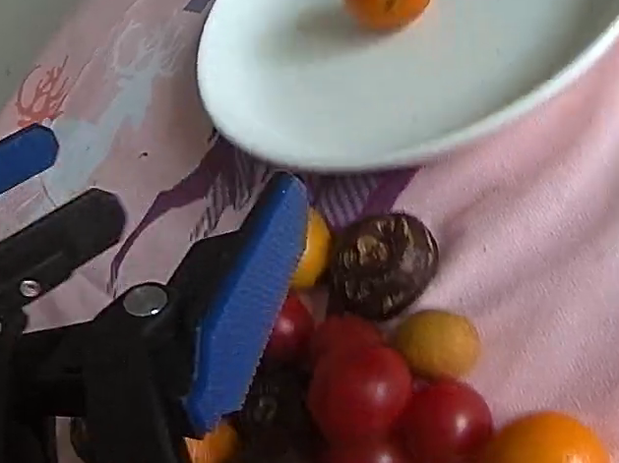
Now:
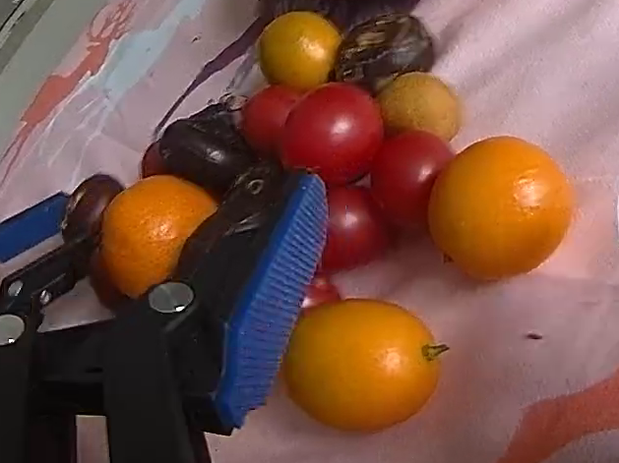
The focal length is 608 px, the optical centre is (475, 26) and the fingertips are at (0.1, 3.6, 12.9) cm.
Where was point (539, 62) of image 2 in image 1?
[556, 286]
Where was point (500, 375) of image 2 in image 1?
out of view
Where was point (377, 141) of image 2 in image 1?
[409, 395]
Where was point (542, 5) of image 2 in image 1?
[554, 217]
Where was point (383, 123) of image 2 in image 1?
[410, 373]
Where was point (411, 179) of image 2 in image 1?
[447, 429]
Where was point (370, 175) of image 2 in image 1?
[403, 425]
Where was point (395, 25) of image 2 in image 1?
[399, 234]
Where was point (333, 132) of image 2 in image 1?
[369, 396]
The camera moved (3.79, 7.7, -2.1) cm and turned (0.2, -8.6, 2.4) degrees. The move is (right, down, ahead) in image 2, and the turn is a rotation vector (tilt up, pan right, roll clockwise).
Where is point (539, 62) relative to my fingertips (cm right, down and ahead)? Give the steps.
Same point in image 1: (556, 286)
Lens distortion: too large to triangulate
Estimated depth ≈ 20.8 cm
Right of the camera = (x - centre x) × depth / focal length = (539 - 475) × 20.8 / 608 = 2.2 cm
Down from the camera = (y - centre y) × depth / focal length = (62 - 26) × 20.8 / 608 = 1.2 cm
Offset = (right, down, depth) - fingertips = (2.2, 1.2, 20.8) - (0.1, 3.6, 12.9) = (2.1, -2.4, 7.9) cm
Would closing now pinch that exact spot? no
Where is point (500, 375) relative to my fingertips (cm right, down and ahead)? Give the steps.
Same point in image 1: out of view, so can't triangulate
Estimated depth ≈ 13.0 cm
Right of the camera ≈ 0.6 cm
Down from the camera ≈ 8.5 cm
Offset = (right, down, depth) - fingertips = (0.6, 8.5, 13.0) - (0.1, 3.6, 12.9) = (0.5, 4.9, 0.1) cm
Would closing now pinch that exact spot? no
